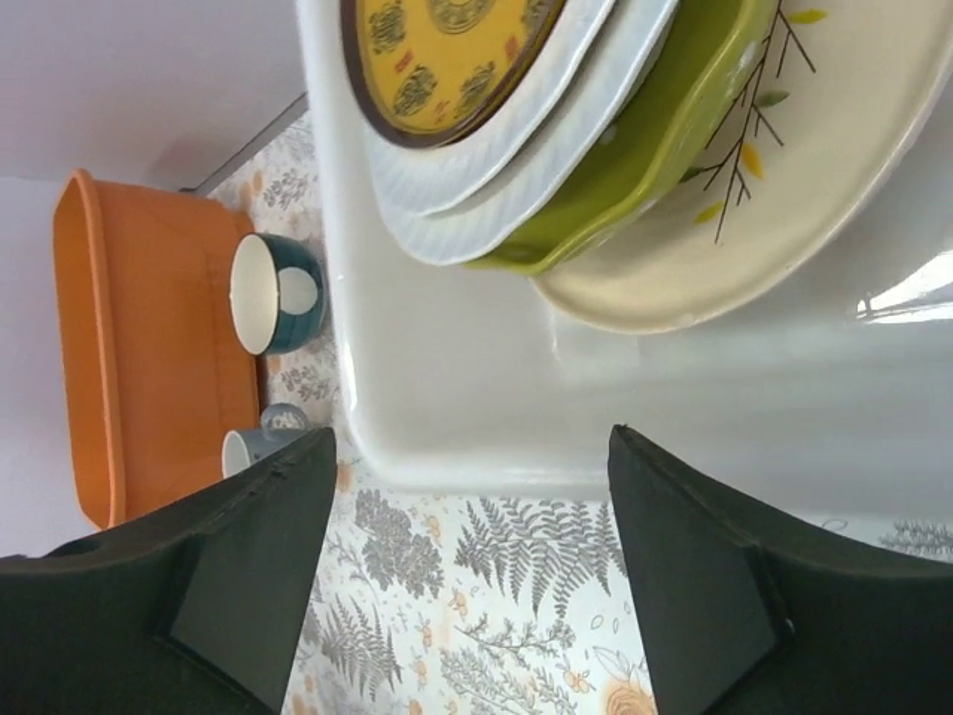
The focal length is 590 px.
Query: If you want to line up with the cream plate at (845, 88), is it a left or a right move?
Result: Right
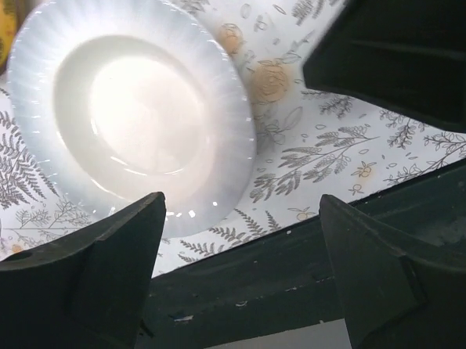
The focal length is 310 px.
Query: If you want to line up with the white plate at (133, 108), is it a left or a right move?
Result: Left
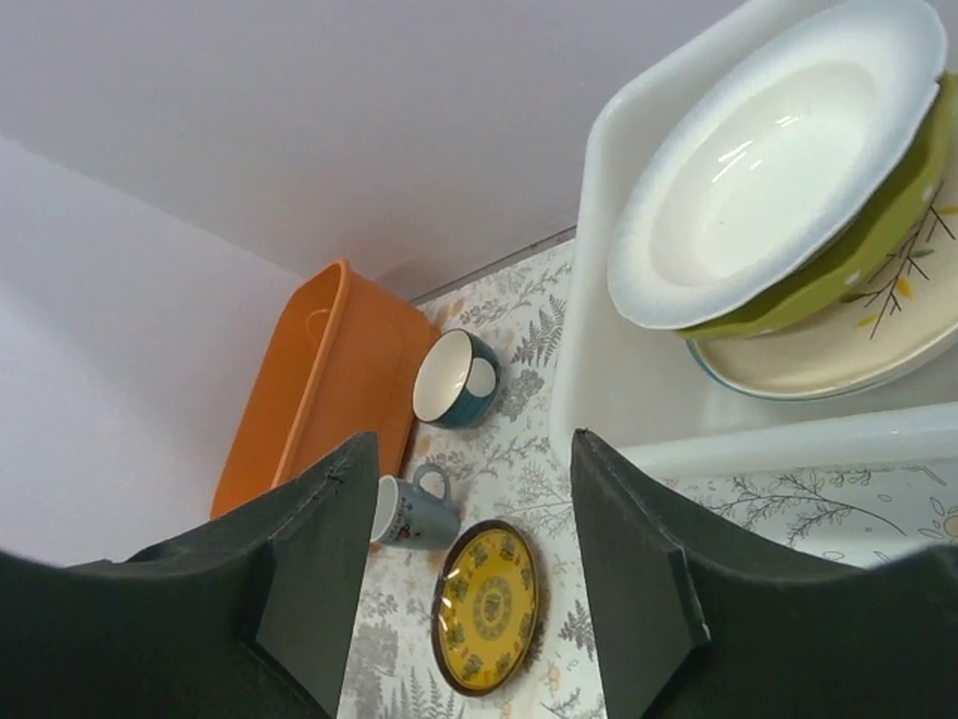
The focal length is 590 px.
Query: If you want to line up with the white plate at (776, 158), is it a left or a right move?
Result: Right
